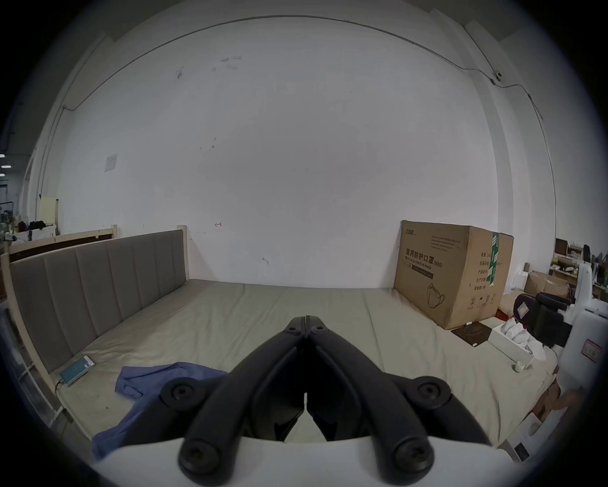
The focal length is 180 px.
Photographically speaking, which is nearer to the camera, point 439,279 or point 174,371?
point 174,371

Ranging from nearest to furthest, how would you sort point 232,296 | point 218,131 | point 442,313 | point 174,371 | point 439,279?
point 174,371 → point 442,313 → point 439,279 → point 232,296 → point 218,131

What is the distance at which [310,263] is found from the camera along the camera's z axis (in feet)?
3.793

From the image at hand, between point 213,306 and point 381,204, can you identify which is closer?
point 213,306

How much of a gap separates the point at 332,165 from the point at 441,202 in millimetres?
908

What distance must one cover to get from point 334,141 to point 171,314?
1.349 m

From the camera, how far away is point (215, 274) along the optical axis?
1.142 m

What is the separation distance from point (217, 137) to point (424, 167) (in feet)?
4.968

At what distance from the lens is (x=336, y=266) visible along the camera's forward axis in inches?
45.87

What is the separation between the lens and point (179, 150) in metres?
1.010

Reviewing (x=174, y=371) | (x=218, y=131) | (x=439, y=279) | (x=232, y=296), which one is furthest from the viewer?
(x=218, y=131)

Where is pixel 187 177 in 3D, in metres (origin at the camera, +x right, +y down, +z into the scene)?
(-0.825, -0.473, 1.046)

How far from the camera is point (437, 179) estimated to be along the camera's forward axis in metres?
1.087

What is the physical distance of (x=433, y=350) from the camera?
1.616 feet

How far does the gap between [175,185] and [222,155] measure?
16.47 inches

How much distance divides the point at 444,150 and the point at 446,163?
0.114 m

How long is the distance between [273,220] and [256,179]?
0.949 ft

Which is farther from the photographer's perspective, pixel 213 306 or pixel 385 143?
pixel 385 143

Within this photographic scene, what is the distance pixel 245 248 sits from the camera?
1.129m

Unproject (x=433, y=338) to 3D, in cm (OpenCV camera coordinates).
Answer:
(54.7, 39.8, 56.1)

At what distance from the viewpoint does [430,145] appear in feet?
3.432

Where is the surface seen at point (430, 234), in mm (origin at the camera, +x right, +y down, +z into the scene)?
(696, -53, 833)

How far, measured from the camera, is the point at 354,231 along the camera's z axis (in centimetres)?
114.1
